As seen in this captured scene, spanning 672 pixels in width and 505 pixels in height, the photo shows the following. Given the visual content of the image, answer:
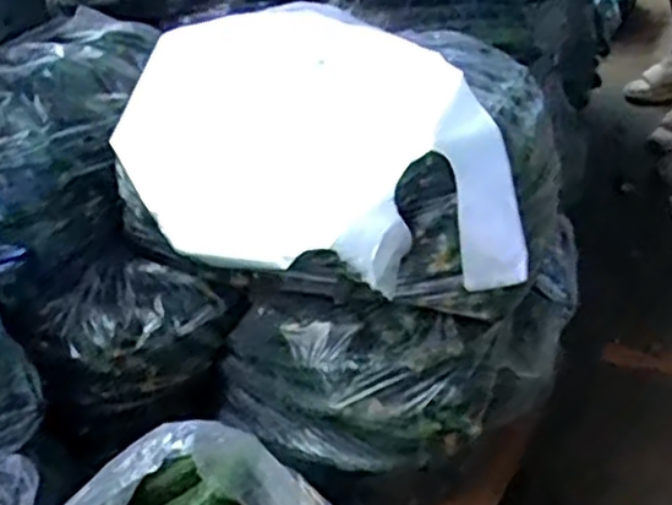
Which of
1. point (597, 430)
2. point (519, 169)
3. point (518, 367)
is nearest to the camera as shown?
point (519, 169)

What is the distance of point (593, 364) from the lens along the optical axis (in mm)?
1301

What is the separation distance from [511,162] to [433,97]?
101mm

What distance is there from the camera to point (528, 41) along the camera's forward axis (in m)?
1.187

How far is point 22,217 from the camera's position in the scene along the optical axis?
95.1 cm

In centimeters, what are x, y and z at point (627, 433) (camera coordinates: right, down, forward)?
(43.6, 27.0, 122.5)

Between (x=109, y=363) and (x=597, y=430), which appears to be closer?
(x=109, y=363)

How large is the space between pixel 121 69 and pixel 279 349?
17.00 inches

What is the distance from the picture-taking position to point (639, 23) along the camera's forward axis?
2.585 m

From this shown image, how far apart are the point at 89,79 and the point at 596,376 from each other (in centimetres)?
86.6

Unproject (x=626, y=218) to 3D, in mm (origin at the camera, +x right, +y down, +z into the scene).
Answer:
(543, -63, 1538)

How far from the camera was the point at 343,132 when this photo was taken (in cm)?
85.7

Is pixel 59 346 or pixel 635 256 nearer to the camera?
pixel 59 346

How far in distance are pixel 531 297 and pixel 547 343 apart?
0.062m

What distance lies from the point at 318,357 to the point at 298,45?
0.360 m

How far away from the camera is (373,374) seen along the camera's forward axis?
83.0 centimetres

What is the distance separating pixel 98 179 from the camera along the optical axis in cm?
99.6

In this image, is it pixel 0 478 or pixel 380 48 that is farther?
pixel 380 48

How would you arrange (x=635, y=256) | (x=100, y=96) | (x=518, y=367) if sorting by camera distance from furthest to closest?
(x=635, y=256)
(x=100, y=96)
(x=518, y=367)

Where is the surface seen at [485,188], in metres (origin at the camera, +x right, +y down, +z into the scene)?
(0.146, -0.063, 0.806)

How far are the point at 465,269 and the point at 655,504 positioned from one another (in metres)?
0.567

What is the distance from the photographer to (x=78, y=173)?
0.980 meters

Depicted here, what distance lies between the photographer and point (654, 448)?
1.211m
